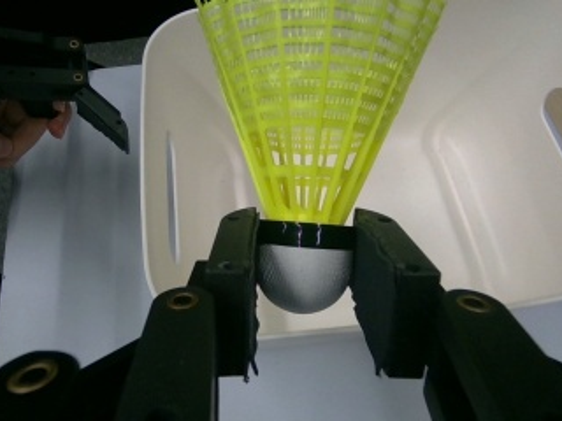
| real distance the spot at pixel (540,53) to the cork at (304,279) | 10.3 inches |
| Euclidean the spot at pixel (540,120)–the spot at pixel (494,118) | 1.5 inches |
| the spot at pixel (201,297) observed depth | 2.7 inches |
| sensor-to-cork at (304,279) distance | 3.6 inches |
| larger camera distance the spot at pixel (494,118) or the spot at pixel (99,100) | the spot at pixel (494,118) |
